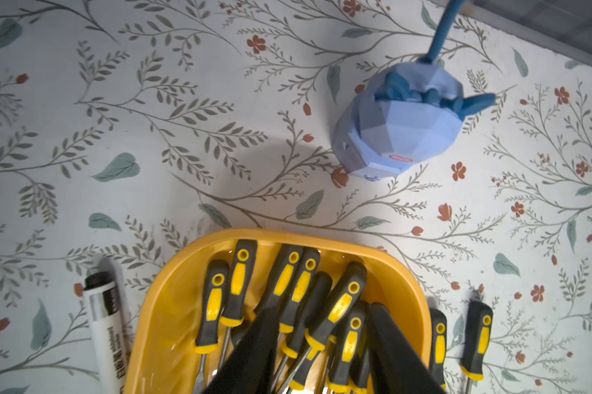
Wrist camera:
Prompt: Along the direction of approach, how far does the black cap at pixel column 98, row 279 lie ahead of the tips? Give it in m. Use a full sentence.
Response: Depth-wise, along the approach, the black cap at pixel column 98, row 279 lies in front of the fingers by 0.055 m.

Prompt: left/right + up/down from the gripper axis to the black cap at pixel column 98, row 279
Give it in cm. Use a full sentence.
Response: The alignment correction needed for the black cap at pixel column 98, row 279 in gripper coordinates is 15.4 cm left and 3.7 cm down.

